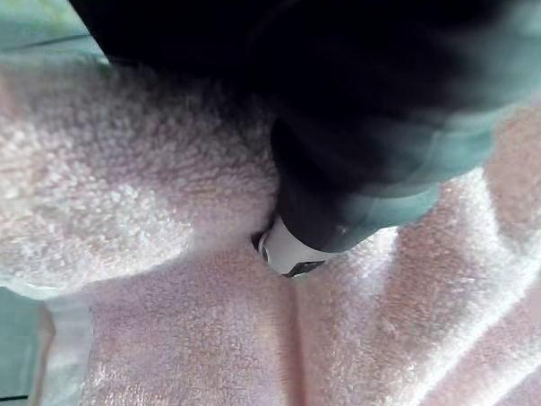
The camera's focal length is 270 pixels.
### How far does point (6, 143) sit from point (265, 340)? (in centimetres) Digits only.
11.4

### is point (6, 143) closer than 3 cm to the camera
no

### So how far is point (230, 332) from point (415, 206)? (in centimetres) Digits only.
9.3

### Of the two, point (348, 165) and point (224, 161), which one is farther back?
point (224, 161)

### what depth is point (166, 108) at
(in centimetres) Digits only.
8.9

